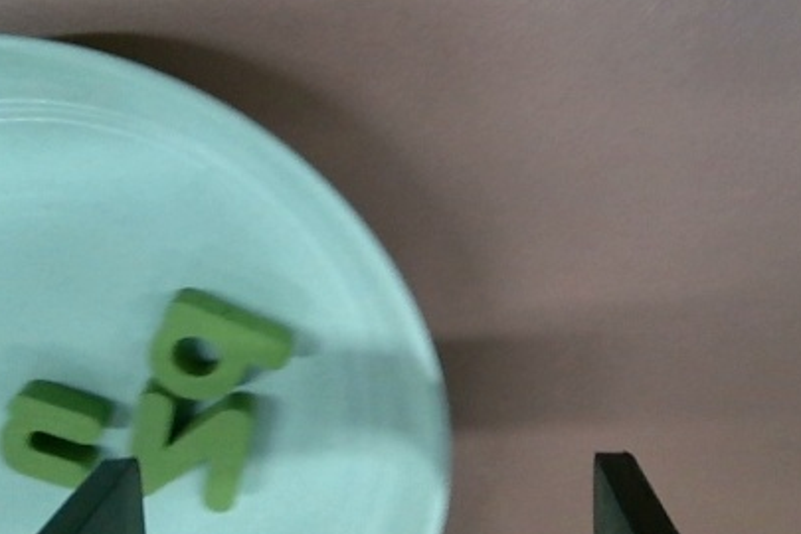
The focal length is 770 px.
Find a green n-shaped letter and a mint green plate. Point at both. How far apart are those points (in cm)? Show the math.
Green n-shaped letter: at (54, 426), depth ≈ 18.7 cm
Mint green plate: at (2, 202), depth ≈ 18.0 cm
Offset in the image plane ≈ 5.6 cm
Depth offset = 18.7 − 18.0 = 0.7 cm
Total distance = √(offset in the image plane² + depth offset²) = √(5.6² + 0.7²) = 5.6 cm
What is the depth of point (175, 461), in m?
0.190
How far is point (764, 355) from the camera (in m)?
0.205
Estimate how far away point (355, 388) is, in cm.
19.1
